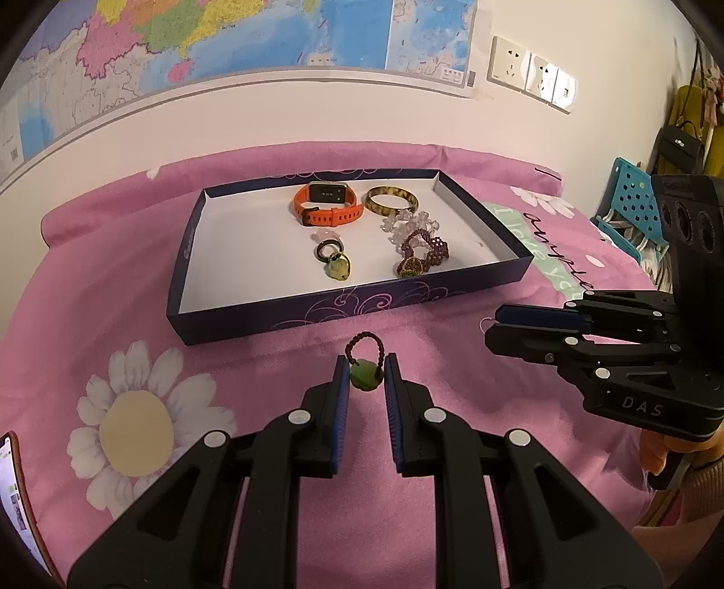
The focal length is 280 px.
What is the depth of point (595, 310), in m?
0.123
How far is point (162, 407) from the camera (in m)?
0.127
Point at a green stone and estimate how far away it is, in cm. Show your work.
Position in the image: (363, 373)
Edge pixels: (366, 359), (366, 391)
Span in the image = 391 − 359 = 32 px
Actual span ≈ 1.5 cm
Distance = focal length × actual span / span in the image = 280 × 1.5 / 32 = 13.1 cm
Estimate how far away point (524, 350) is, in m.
0.121
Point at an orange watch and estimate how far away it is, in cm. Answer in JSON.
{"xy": [312, 217], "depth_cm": 25.6}
